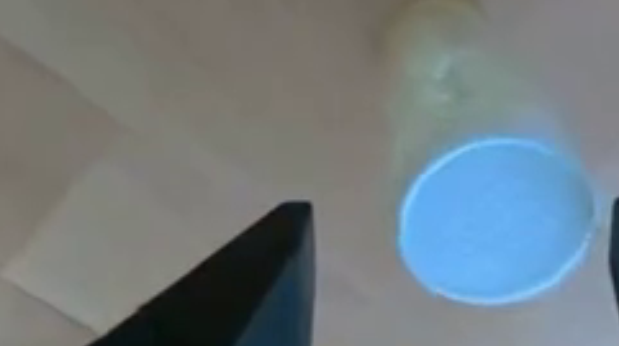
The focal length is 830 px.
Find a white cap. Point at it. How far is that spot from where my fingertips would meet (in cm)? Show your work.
Where the fingertips would meet: at (471, 238), depth ≈ 10.9 cm
White cap: at (502, 196), depth ≈ 10.3 cm
Forward = object depth − fingertip depth = 10.3 − 10.9 = -0.6 cm
Right of the fingertips ≈ 0.3 cm
Down from the fingertips ≈ -0.6 cm
Straight-line distance = √(forward² + right² + down²) = √((-0.6)² + 0.3² + (-0.6)²) = 0.9 cm
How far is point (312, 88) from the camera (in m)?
0.166
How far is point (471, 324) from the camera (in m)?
0.194
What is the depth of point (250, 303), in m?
0.073
